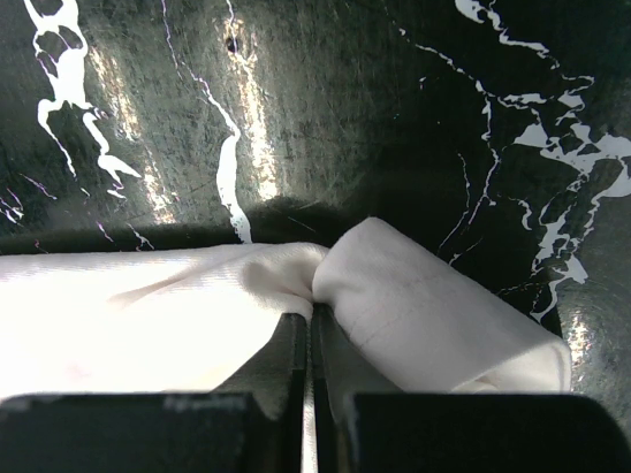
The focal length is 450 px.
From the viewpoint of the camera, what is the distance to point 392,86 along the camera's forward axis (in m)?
0.105

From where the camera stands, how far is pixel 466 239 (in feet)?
0.409

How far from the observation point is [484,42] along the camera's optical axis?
0.095 metres

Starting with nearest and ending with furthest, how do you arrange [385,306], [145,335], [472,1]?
[472,1], [385,306], [145,335]

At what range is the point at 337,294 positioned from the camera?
12.4cm

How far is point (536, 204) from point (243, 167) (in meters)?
0.078

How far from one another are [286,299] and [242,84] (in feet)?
0.198

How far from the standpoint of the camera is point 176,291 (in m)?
0.143

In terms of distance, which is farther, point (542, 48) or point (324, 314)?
point (324, 314)

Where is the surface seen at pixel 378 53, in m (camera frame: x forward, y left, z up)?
(0.101, -0.014, 0.041)

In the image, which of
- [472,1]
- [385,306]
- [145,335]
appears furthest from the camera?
[145,335]

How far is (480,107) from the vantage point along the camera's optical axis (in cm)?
10.3

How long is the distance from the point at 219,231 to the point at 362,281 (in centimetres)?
5.1

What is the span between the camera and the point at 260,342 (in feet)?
0.463

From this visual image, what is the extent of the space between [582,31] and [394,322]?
0.075 meters

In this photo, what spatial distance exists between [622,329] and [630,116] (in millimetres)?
68

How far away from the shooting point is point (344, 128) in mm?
113

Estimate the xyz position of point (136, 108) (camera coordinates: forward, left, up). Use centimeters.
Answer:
(12.3, 4.9, 3.5)

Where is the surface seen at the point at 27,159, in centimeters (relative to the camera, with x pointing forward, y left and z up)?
(14.3, 9.2, 2.5)

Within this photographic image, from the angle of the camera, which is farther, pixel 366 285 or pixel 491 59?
pixel 366 285

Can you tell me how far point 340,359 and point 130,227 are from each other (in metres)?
0.093

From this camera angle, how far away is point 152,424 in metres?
0.032

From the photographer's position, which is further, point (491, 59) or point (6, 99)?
point (6, 99)
